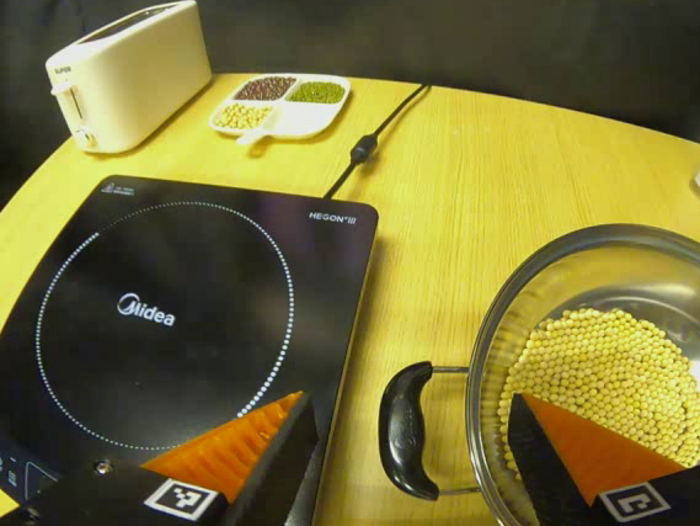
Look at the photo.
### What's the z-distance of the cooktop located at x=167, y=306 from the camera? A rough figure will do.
It's roughly 0.23 m from the lens.

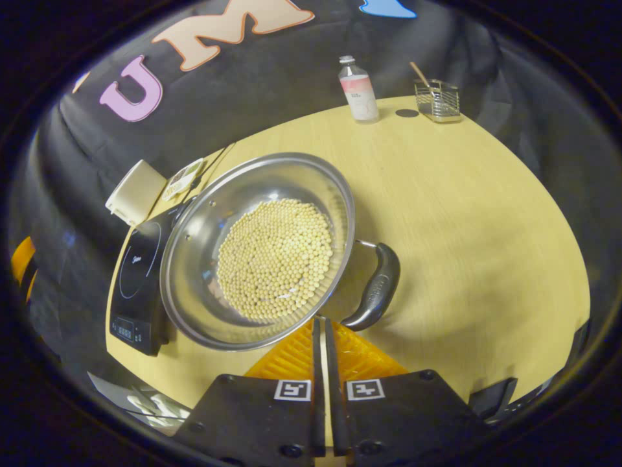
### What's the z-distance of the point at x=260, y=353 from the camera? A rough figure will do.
It's roughly 0.20 m from the lens.

